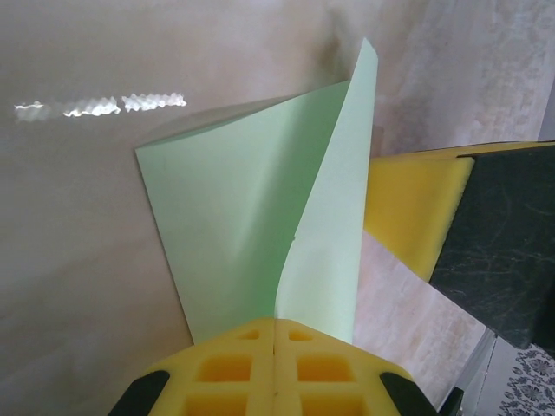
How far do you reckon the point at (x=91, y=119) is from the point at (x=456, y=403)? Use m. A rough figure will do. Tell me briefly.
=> From the point at (x=91, y=119) to the point at (x=456, y=403) it is 0.49 m.
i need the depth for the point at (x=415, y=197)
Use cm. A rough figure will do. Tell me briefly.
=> In this image, the depth of the point at (x=415, y=197) is roughly 9 cm.
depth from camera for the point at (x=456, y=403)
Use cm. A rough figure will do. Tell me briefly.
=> The distance between the lens and the point at (x=456, y=403) is 40 cm.
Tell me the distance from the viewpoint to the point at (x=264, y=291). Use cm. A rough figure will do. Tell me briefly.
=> The distance between the lens and the point at (x=264, y=291) is 10 cm.
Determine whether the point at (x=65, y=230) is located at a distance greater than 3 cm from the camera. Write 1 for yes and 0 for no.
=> 1
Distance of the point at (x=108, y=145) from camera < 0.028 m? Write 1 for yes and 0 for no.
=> 0
